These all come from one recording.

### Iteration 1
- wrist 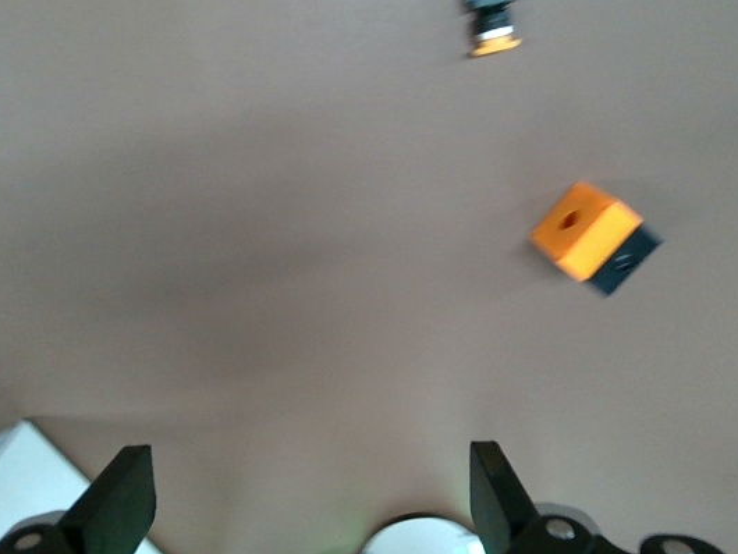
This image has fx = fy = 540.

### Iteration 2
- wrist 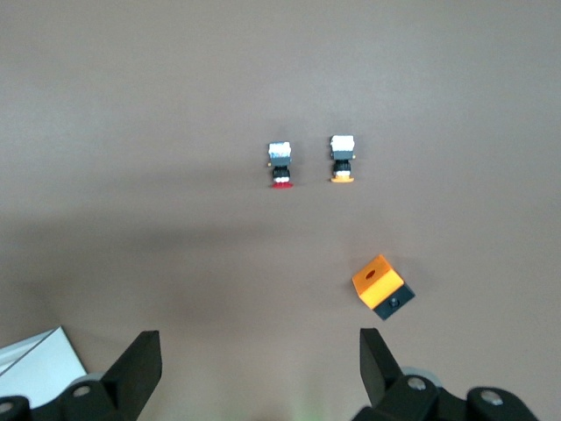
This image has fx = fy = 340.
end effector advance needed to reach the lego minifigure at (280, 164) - 41.2 cm
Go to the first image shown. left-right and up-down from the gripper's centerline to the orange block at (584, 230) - 22.5 cm to the right, 4.6 cm up
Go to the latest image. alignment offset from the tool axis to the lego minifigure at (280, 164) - 1.2 cm to the right, 9.1 cm up
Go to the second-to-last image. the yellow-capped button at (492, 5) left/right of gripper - Right
